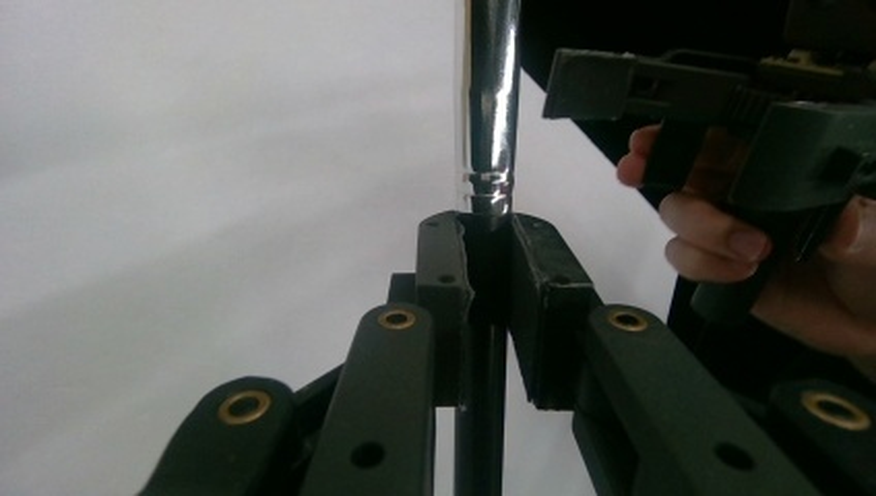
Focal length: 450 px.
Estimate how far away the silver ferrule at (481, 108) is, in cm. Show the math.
Real size ≈ 1.1 cm
Edges: (457, 108), (517, 108)
Apparent size = 517 - 457 = 60 px
Depth = focal length × real size / apparent size = 450 × 1.1 / 60 = 8.3 cm
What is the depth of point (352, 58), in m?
0.30
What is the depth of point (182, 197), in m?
0.18
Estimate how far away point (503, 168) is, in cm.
8.5
